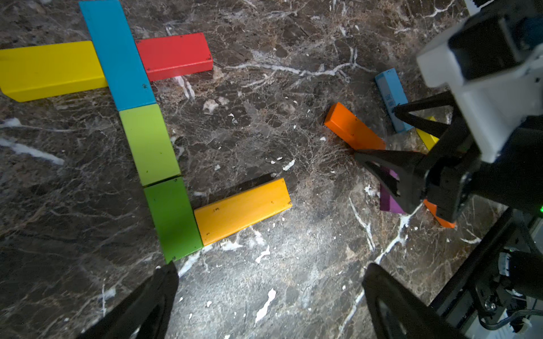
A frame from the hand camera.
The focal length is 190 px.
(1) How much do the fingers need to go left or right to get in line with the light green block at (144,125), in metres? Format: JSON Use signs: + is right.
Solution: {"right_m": -0.102}
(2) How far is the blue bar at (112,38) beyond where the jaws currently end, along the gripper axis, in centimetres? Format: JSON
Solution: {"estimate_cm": 12.2}
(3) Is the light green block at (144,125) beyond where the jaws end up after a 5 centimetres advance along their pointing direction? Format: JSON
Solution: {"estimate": true}
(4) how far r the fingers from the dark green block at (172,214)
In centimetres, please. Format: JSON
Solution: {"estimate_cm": 10.0}
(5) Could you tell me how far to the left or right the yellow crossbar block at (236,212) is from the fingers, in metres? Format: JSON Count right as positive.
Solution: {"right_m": -0.028}
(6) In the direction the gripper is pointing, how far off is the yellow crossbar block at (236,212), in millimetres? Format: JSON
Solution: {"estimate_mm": 75}
